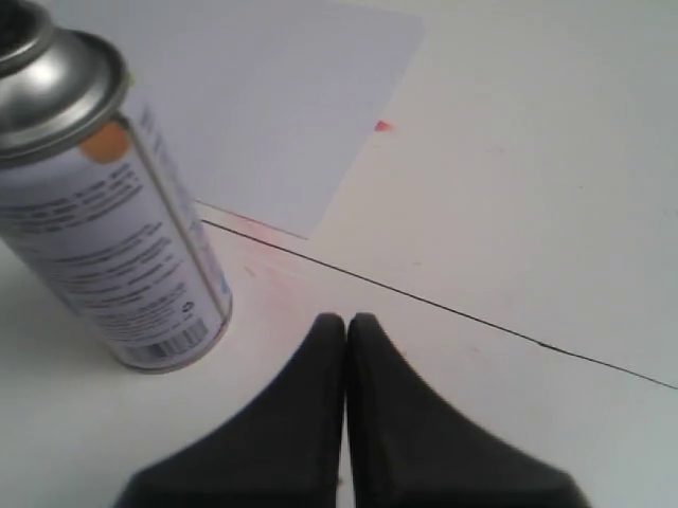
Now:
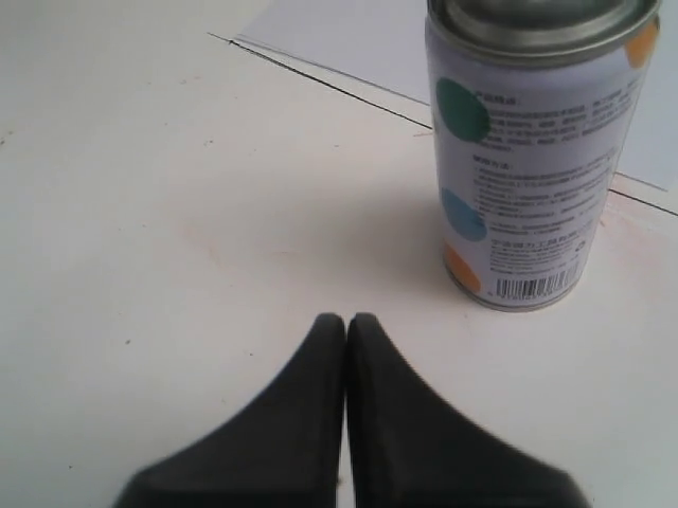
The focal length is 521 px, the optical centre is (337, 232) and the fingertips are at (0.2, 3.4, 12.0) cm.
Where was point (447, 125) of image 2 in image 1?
out of view
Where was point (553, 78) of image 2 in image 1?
[14, 177]
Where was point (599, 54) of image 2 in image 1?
[48, 155]
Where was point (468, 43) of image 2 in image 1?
out of view
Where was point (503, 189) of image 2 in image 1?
[56, 271]
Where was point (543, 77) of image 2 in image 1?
[4, 177]
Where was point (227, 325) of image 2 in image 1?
out of view
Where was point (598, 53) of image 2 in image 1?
[46, 154]
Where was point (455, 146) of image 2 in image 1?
out of view
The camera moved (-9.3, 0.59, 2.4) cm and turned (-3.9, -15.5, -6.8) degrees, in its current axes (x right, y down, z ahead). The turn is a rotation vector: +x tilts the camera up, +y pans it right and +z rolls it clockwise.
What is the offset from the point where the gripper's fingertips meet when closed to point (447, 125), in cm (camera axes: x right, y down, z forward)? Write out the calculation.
Match in image 1: out of view, so can't triangulate
Estimated depth ≈ 15.6 cm
Right of the camera = (x - centre x) * depth / focal length = (447 - 337) * 15.6 / 521 = 3.3 cm
Down from the camera = (y - centre y) * depth / focal length = (125 - 232) * 15.6 / 521 = -3.2 cm
Offset = (right, down, depth) - fingertips = (3.3, -3.2, 15.6) - (0.2, 3.4, 12.0) = (3.1, -6.6, 3.6) cm
Would closing now pinch that exact spot? no
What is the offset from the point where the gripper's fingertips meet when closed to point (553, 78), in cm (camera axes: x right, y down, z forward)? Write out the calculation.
Match in image 1: (14, 177)
Lens distortion: small
With the camera's turn undone = (14, 177) rotated by (3.9, 15.5, 6.8) degrees = (192, 123)
Disparity in x = 192 - 553 = -361 px
Pixels from centre = 192 - 337 = -145 px
Depth = (focal length * move right - pixels from centre * move ahead) / disparity = (521 * (-9.3) - (-145) * 2.4) / (-361) = (-4845.3 - (-348)) / (-361) = -4497.3 / (-361) = 12.5 cm
Right of the camera = (x - centre x) * depth / focal length = (553 - 337) * 12.5 / 521 = 5.2 cm
Down from the camera = (y - centre y) * depth / focal length = (78 - 232) * 12.5 / 521 = -3.7 cm
Offset = (right, down, depth) - fingertips = (5.2, -3.7, 12.5) - (0.2, 3.4, 12.0) = (5.0, -7.1, 0.5) cm
Would closing now pinch that exact spot? no
